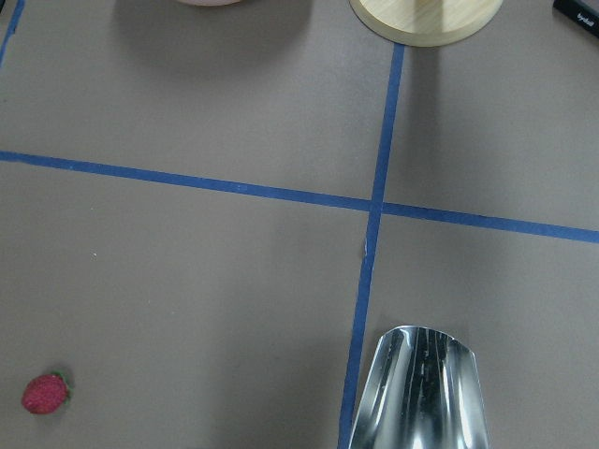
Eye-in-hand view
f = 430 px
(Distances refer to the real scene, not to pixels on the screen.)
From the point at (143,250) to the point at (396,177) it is 23.4 centimetres.
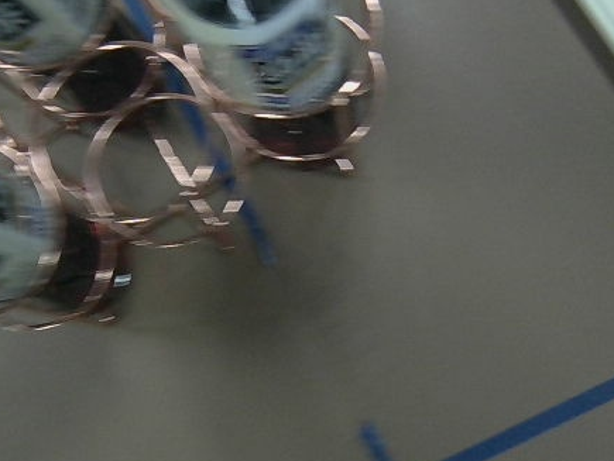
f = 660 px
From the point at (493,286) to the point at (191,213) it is 18.4 centimetres.
